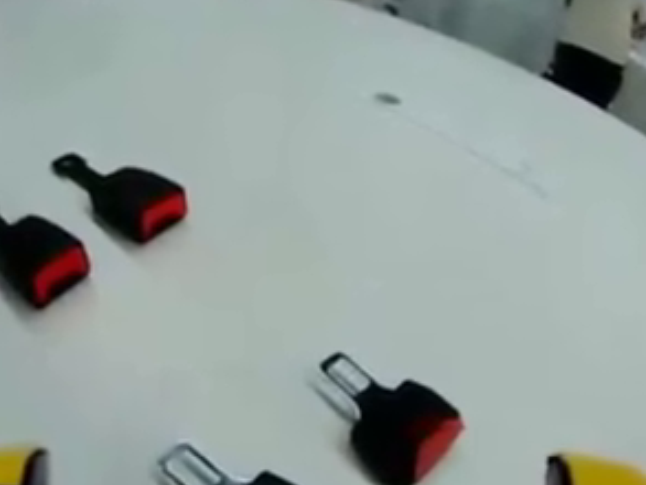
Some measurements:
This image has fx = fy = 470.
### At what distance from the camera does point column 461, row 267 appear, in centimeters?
38.4 cm

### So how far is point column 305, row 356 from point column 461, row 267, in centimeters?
17.0 cm

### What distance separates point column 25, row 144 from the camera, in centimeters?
41.3 cm

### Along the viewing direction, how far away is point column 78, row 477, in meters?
0.193 m

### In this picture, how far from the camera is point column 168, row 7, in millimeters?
945 mm

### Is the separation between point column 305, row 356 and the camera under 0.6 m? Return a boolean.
true

